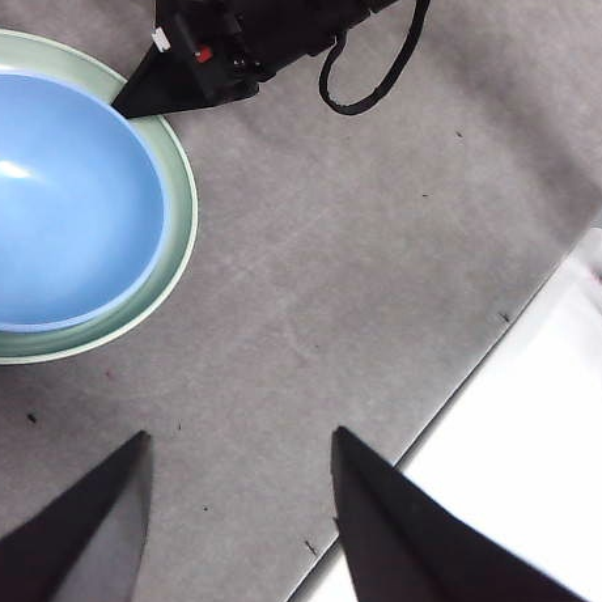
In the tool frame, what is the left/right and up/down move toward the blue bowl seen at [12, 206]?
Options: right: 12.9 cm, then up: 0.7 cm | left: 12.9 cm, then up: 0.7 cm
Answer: left: 12.9 cm, then up: 0.7 cm
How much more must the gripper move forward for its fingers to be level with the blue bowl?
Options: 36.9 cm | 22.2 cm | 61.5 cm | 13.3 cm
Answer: 22.2 cm
